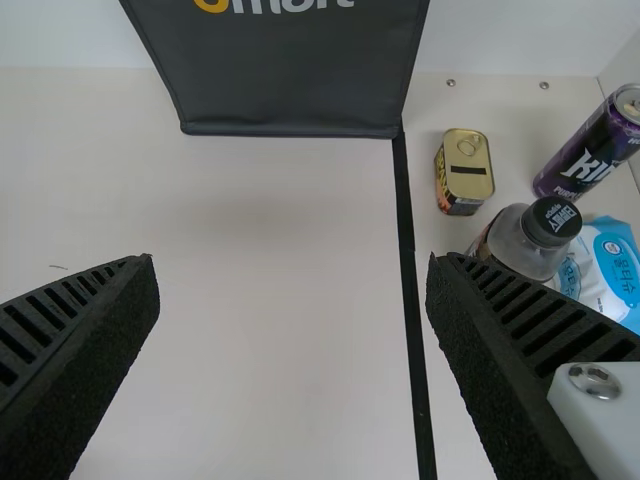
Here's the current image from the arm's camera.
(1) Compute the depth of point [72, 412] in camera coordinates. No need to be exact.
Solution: 7 cm, roughly.
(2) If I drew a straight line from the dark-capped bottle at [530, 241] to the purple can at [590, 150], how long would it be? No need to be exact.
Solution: About 18 cm.
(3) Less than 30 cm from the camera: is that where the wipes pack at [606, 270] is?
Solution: no
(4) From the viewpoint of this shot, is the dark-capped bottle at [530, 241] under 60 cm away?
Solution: yes
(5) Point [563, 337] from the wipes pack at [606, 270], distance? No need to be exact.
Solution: Just about 43 cm.
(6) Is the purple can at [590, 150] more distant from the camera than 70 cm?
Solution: no
